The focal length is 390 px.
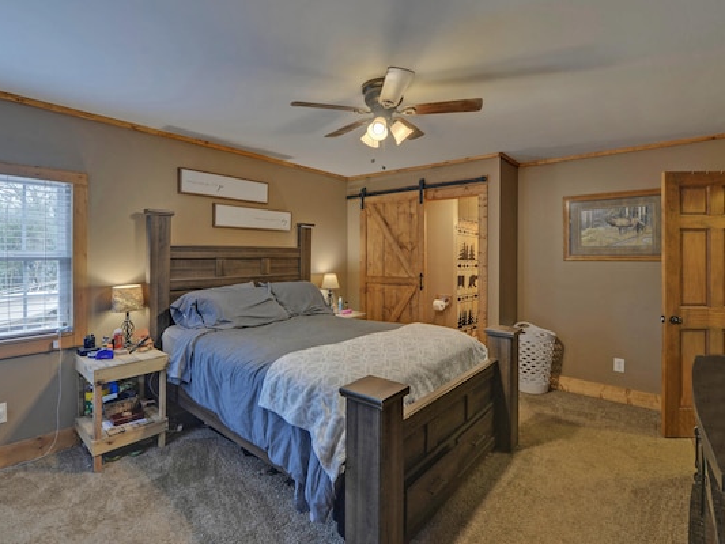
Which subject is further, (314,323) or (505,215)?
(505,215)

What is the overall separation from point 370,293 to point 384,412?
3806 millimetres

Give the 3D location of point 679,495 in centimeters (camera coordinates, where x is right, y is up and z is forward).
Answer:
(186, -131, 239)

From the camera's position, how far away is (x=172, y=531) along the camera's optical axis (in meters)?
1.98

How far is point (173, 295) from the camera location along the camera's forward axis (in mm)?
3386

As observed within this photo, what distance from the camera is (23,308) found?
2.65m

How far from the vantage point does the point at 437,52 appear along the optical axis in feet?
6.87

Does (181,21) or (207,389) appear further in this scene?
(207,389)

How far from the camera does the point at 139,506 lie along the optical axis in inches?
84.9

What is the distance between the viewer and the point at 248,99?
107 inches

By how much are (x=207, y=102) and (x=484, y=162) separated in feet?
9.37

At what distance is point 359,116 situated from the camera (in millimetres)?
3048

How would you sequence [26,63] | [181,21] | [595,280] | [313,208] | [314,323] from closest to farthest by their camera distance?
[181,21] < [26,63] < [314,323] < [595,280] < [313,208]

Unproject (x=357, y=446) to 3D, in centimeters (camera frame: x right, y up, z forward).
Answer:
(-2, -72, 161)

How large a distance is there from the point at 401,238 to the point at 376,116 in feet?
8.27

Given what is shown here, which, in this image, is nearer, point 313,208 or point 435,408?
point 435,408

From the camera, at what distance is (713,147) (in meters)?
3.58

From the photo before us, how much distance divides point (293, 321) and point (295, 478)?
1.65 metres

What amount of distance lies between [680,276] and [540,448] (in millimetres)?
1723

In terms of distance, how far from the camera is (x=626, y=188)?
13.0ft

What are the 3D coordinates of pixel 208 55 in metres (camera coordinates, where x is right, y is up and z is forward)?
(-0.84, 1.19, 2.10)

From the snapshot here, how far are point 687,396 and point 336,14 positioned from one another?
3692 mm

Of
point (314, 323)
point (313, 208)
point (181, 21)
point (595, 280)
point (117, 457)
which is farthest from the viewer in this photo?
point (313, 208)
